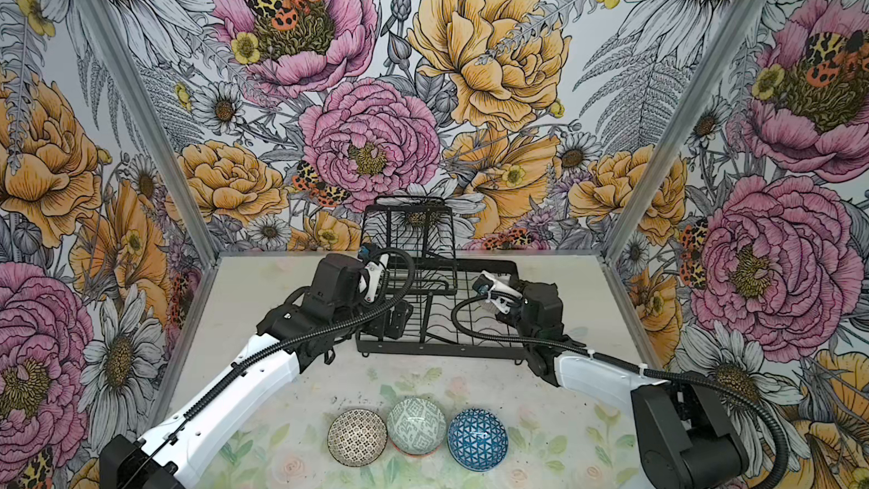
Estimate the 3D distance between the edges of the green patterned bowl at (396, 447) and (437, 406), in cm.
11.6
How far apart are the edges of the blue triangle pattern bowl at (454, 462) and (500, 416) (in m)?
0.127
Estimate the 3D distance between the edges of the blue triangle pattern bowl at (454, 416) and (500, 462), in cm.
11.9
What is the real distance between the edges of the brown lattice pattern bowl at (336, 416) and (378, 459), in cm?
12.2
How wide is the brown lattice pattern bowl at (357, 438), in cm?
11.9
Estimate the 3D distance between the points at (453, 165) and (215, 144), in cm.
58.0
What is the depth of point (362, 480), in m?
0.839
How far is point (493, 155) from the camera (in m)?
1.038
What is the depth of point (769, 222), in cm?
75.6
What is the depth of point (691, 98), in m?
0.908
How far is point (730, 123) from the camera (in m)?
0.840
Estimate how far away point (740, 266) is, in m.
0.815
